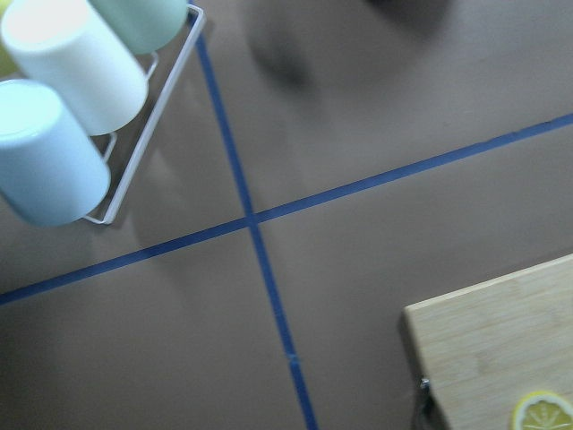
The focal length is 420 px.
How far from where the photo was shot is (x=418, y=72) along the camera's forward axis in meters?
0.41

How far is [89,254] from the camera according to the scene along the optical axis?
40.0cm

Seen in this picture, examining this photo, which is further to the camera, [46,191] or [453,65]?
[453,65]

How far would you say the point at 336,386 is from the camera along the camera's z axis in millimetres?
381

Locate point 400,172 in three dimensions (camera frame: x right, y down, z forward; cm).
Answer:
(10.9, -4.3, 40.1)

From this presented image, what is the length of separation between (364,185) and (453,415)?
218 mm

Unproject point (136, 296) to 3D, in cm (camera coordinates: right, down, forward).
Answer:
(-14.3, 7.5, 39.5)

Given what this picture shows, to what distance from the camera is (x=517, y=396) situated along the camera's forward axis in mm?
361

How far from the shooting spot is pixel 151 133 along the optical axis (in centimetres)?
41.2

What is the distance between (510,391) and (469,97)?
0.897ft

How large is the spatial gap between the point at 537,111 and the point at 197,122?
332mm

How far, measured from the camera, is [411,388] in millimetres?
379

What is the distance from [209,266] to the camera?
15.59 inches

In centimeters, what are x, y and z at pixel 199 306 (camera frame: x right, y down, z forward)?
(-8.3, 8.4, 39.2)

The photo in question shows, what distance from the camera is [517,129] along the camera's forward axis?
401mm

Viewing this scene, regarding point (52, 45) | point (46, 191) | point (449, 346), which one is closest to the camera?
point (52, 45)

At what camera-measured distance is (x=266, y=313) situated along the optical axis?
0.39 m

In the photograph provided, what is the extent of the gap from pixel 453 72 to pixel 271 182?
0.685 feet

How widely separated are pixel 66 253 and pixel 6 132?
17.1cm

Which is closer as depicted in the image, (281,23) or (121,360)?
(121,360)

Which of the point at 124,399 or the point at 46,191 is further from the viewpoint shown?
the point at 124,399

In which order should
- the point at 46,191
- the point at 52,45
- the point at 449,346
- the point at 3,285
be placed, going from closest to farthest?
1. the point at 52,45
2. the point at 46,191
3. the point at 449,346
4. the point at 3,285

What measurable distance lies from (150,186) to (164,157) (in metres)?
0.03
